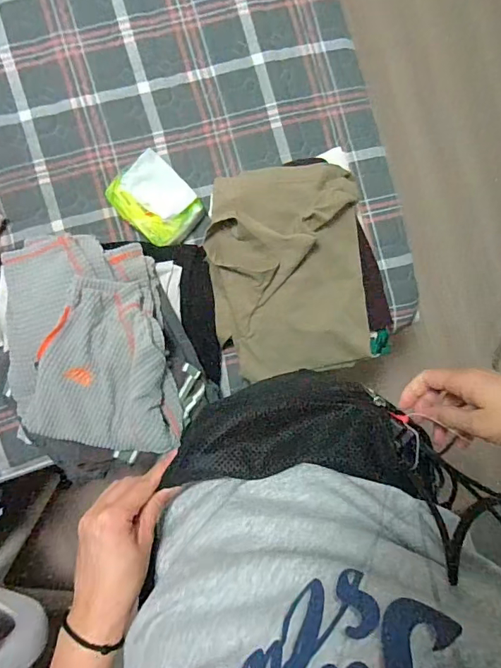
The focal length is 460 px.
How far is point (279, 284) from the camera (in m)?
0.671
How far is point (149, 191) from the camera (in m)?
0.734
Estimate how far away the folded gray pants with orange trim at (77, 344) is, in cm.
66.8
